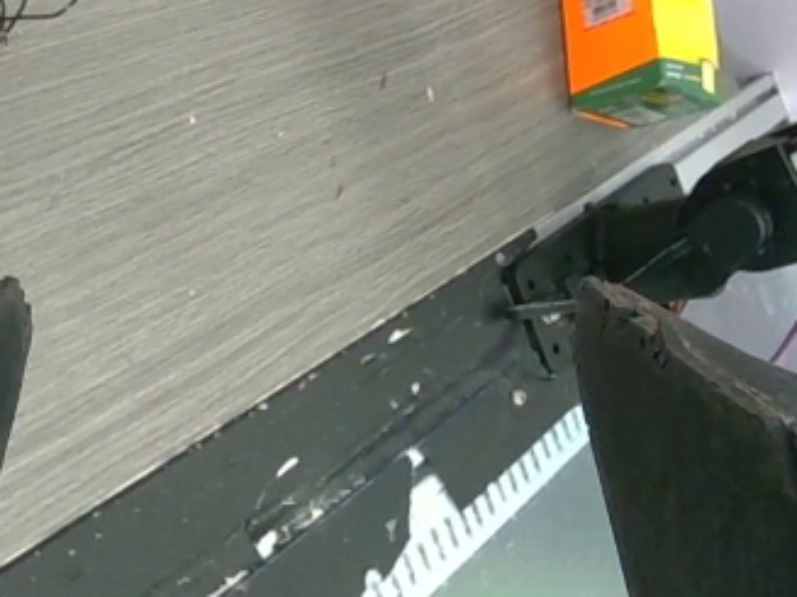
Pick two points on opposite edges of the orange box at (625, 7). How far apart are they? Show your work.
Real size ~ 9.2 cm
Opposite edges: (564, 13), (710, 0)
Size in pixels = sqrt((710 - 564)**2 + (13 - 0)**2) = 147 px
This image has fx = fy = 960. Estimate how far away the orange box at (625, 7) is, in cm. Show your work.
Distance = focal length * real size / size in pixels = 960 * 9.2 / 147 = 60.1 cm
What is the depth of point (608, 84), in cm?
59.4
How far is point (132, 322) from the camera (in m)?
0.394
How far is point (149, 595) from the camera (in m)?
0.377
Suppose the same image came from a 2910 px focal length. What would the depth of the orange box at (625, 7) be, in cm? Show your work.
Distance = focal length * real size / size in pixels = 2910 * 9.2 / 147 = 182.1 cm
